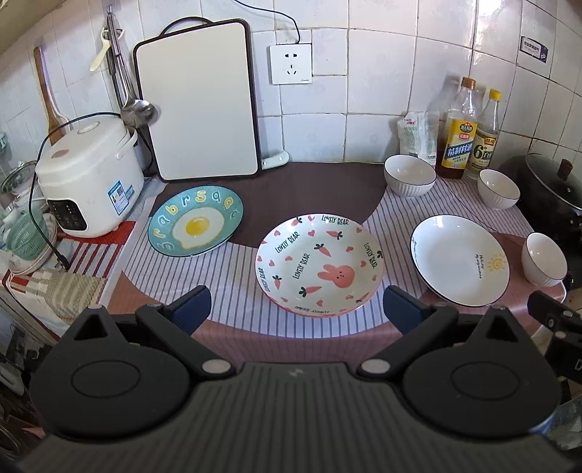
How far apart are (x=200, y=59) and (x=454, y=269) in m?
0.617

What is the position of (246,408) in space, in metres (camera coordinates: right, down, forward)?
(-0.010, 0.038, 0.049)

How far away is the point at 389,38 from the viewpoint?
41.1cm

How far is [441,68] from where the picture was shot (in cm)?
44.2

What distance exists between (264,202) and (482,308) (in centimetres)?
47.4

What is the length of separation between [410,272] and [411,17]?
0.486 m

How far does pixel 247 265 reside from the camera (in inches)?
18.56

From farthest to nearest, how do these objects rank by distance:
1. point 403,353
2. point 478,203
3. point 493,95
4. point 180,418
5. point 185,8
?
point 478,203, point 493,95, point 185,8, point 403,353, point 180,418

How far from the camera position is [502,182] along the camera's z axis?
0.545 m

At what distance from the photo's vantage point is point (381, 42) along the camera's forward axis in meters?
0.420

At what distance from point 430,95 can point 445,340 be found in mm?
586

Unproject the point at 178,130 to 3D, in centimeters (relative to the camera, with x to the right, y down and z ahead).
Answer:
(-25.0, -21.5, 53.1)

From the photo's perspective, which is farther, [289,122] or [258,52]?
[289,122]

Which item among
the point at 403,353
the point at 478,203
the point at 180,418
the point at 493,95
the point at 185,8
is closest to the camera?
the point at 180,418

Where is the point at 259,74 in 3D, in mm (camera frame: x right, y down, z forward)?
(-66, -305, 477)

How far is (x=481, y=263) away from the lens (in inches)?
16.85

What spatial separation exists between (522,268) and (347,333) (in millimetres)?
407

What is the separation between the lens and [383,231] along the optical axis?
0.521 metres

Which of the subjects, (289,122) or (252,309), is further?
(289,122)

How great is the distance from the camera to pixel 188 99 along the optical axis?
482 mm

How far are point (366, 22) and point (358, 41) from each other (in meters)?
0.046

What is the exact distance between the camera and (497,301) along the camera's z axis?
375mm
